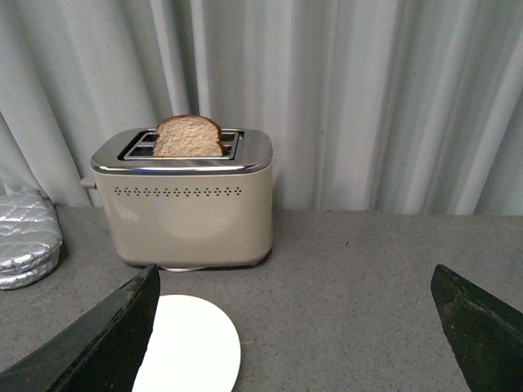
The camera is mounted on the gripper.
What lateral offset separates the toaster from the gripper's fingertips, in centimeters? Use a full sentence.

With respect to the gripper tips, the lateral displacement of the toaster is 11.7 centimetres left.

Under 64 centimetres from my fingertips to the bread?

Yes

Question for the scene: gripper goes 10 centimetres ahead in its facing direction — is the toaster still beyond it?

Yes

